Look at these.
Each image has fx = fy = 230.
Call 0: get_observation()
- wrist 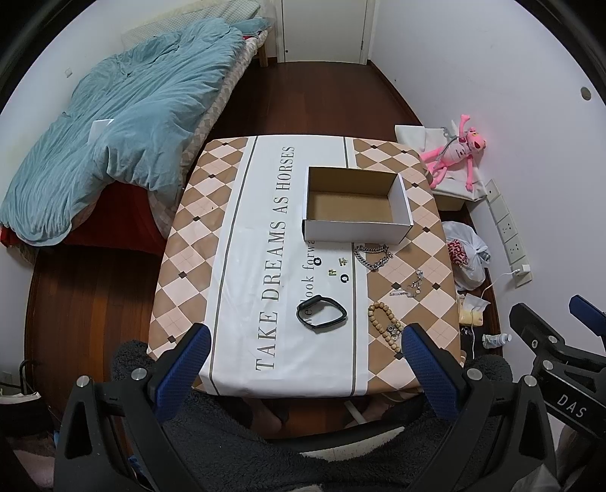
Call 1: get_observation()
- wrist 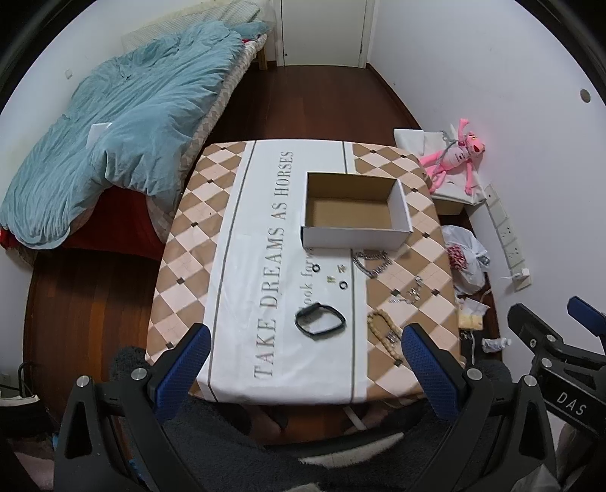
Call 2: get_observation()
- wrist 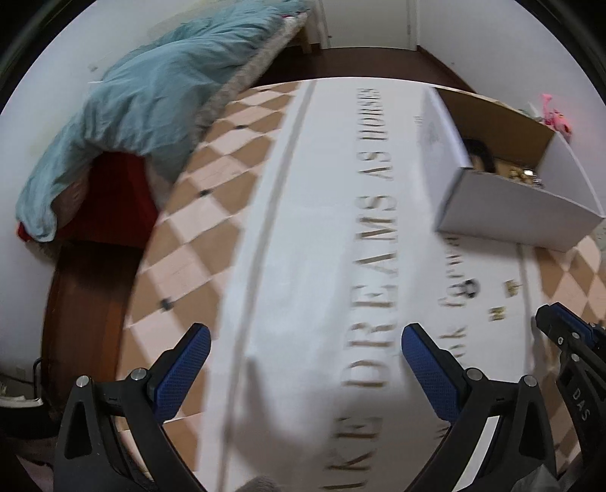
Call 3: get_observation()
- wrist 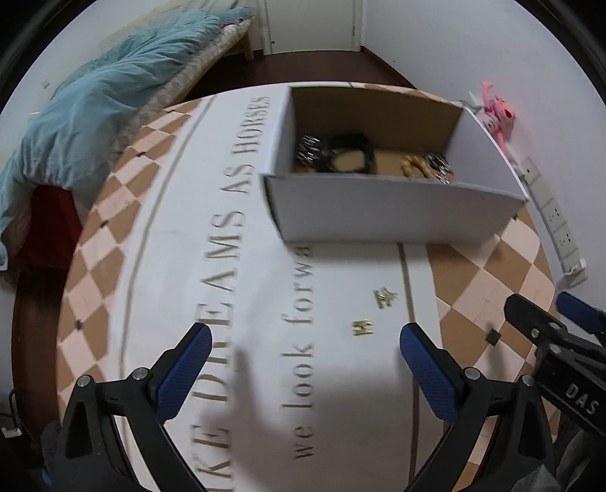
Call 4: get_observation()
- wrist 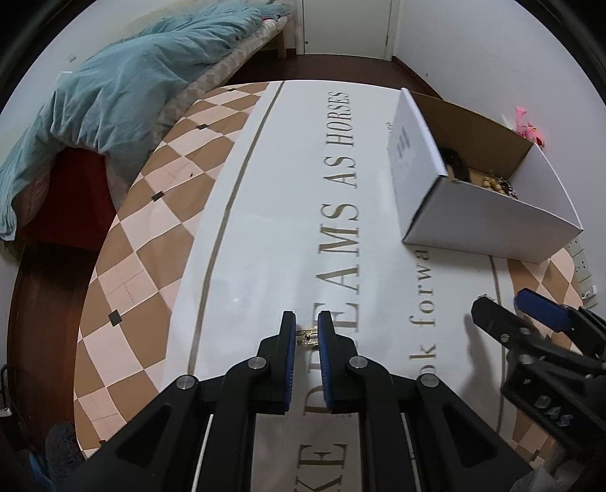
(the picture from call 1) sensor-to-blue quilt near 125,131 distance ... 0.366m
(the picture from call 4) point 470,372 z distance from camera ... 0.117m
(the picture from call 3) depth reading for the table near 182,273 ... 0.167m
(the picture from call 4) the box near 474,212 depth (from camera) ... 0.114m
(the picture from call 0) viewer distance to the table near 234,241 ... 0.418m
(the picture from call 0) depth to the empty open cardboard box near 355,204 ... 0.449m
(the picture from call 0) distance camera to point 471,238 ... 0.745m
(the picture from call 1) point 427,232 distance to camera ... 0.432m
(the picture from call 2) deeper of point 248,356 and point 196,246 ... Point 196,246
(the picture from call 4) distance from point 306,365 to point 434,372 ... 0.084m
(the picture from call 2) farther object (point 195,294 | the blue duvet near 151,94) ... The blue duvet near 151,94
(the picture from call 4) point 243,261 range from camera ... 0.158m
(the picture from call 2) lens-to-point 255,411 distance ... 0.131m
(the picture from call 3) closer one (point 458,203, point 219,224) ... Point 458,203
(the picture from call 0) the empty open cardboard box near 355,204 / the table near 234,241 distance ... 0.246m
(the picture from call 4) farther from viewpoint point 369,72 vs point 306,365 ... Point 369,72
